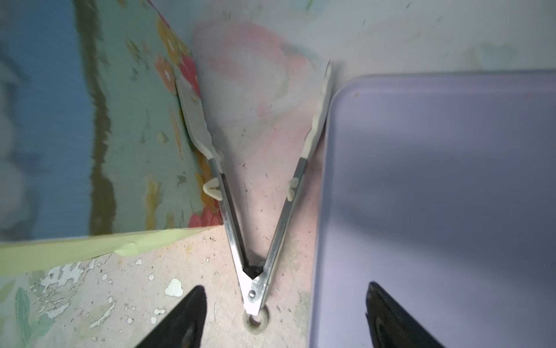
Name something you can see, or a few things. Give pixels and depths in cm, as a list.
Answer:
- lavender tray (436,196): 17.1 cm

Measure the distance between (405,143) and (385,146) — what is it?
1.7cm

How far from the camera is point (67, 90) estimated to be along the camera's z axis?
0.303 feet

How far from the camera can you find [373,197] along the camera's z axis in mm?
180

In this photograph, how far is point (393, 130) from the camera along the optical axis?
188 millimetres

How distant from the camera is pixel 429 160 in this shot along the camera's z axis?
0.18 m

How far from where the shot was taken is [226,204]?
0.636ft

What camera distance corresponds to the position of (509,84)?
0.17m

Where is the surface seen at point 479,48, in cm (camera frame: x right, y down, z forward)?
(18.8, -12.0, 18.7)

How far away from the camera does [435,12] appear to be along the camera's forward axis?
0.661 ft

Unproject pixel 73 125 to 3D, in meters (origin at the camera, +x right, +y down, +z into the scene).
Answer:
(-0.099, -0.025, 0.092)

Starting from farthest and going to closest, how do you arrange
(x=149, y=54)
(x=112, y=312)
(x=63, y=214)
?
(x=112, y=312)
(x=149, y=54)
(x=63, y=214)

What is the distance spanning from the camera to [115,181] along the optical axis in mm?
106

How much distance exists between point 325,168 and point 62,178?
0.17 metres

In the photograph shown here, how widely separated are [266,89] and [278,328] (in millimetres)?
230

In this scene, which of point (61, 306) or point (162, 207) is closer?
point (162, 207)

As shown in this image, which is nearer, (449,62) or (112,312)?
(449,62)

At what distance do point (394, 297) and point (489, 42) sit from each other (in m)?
0.24
